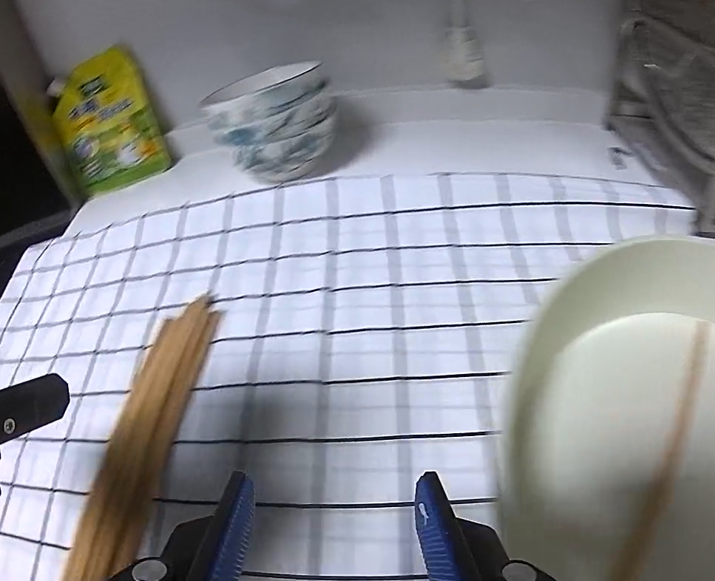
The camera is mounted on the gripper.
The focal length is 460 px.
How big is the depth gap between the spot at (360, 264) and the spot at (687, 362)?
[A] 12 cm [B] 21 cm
[A]
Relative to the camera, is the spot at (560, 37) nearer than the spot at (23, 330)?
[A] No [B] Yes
[A]
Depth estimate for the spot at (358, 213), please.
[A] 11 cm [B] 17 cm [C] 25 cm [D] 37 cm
[D]
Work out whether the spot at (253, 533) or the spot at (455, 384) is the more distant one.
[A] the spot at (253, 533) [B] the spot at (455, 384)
[B]
